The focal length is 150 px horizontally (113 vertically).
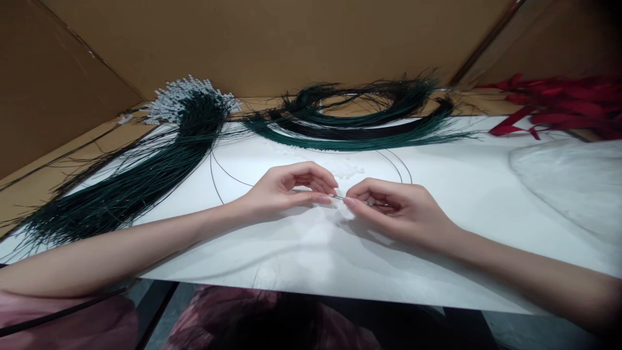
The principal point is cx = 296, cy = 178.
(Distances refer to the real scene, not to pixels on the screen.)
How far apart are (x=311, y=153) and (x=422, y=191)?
18.8 centimetres

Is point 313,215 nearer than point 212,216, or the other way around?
point 212,216

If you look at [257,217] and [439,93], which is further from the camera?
[439,93]

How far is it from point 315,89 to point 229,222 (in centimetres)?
48.9

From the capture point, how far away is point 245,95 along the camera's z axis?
1.844 feet

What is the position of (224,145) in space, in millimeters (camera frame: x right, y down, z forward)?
(-156, -95, 330)

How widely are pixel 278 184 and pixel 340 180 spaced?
0.116m

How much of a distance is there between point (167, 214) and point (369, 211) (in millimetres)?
274

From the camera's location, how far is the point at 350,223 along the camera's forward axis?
0.194 m

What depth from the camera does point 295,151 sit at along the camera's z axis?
0.295 meters

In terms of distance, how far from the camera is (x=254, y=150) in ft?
1.018

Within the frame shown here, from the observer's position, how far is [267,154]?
0.988 ft

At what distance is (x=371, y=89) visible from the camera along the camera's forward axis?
38.2 cm

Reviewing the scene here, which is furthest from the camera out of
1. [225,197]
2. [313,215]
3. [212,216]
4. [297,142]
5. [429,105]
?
[429,105]

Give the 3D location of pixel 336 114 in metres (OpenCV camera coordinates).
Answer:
(0.094, -0.206, 0.370)

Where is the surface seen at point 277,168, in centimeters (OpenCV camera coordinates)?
(-2.2, -1.4, 16.9)

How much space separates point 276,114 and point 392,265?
1.426 ft

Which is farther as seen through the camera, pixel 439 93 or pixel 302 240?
pixel 439 93

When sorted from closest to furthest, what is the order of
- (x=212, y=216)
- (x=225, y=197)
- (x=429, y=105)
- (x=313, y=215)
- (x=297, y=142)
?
(x=212, y=216) → (x=313, y=215) → (x=225, y=197) → (x=297, y=142) → (x=429, y=105)

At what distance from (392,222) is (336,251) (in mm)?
81

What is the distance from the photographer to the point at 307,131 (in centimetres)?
33.8

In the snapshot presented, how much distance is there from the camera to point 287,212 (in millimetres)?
213

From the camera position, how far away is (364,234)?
184 mm
